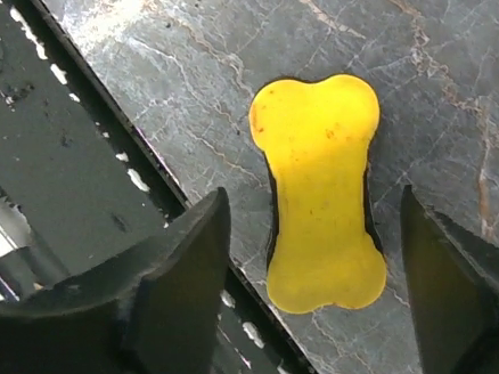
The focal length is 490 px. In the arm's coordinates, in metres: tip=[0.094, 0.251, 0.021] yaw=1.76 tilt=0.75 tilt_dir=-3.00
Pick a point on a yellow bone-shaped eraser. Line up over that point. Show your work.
Yellow bone-shaped eraser: pixel (317, 195)
Where the gripper would land: (315, 200)
Gap right in the picture ≈ 0.001 m
Gap up in the picture ≈ 0.003 m
Picture right, in the arm's axes = (cos(yaw), sin(yaw)) = (cos(1.76), sin(1.76)) = (-0.188, 0.982)
Picture up, in the arm's axes = (-sin(yaw), cos(yaw)) = (-0.982, -0.188)
Move = gap right · picture right + gap up · picture up = 0.001 · (-0.188, 0.982) + 0.003 · (-0.982, -0.188) = (-0.003, 0.000) m
New position = tip + move = (0.094, 0.251) + (-0.003, 0.000) = (0.091, 0.251) m
Distance to move = √((-0.003)² + 0.000²) = 0.003 m
Lined up already (within 0.02 m)? 0.003 < 0.02, so yes
